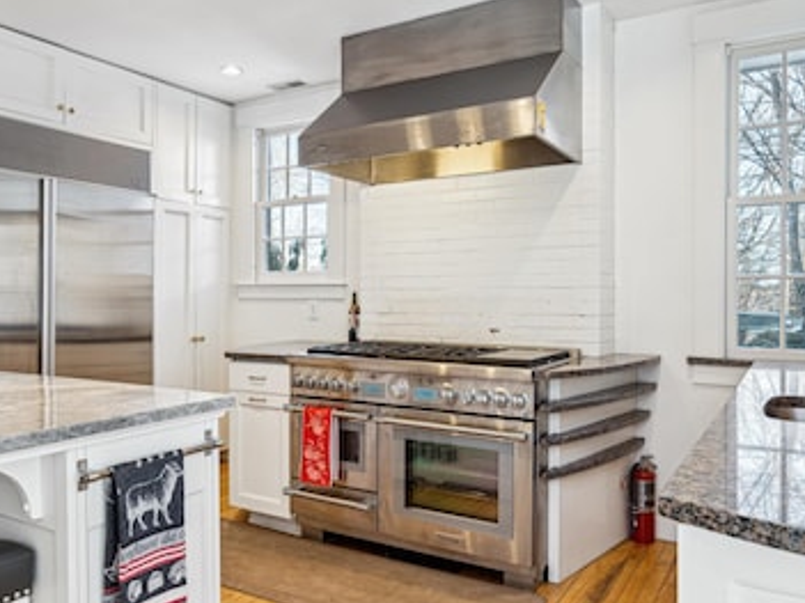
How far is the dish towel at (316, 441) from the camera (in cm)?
318.6
